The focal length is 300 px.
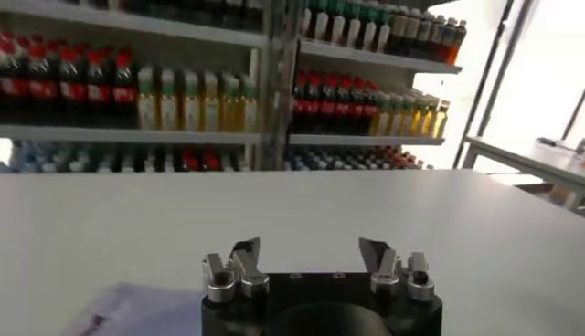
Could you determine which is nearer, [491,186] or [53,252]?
[53,252]

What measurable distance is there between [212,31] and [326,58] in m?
0.649

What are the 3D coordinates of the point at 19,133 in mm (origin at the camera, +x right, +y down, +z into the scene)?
(-821, -119, 899)

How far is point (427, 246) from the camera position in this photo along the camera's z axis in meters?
0.472

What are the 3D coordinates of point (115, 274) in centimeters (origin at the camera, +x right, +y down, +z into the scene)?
(-19.9, 11.4, 33.6)

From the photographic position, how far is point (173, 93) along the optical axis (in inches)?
40.72

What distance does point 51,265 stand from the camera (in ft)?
1.096

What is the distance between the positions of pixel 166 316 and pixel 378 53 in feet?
4.015

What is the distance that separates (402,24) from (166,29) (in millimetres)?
943

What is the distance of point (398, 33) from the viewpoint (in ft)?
4.217

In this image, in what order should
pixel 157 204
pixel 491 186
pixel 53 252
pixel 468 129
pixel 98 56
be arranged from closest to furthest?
pixel 53 252
pixel 157 204
pixel 491 186
pixel 98 56
pixel 468 129

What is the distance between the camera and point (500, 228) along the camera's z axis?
563mm

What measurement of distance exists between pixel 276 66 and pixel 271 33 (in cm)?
12.0

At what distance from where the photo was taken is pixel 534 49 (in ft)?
7.577

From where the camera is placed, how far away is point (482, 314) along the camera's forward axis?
35.4 centimetres

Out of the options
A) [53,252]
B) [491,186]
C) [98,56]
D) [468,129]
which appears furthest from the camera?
[468,129]

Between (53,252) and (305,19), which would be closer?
(53,252)

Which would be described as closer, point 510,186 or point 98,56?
point 510,186

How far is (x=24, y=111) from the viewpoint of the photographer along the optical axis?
0.908 m

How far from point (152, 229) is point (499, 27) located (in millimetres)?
1584

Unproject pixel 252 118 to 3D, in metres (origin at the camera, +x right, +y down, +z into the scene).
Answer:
(-0.152, -0.209, 1.150)

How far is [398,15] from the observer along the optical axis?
125.7cm

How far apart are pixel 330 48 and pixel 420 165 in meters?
0.770
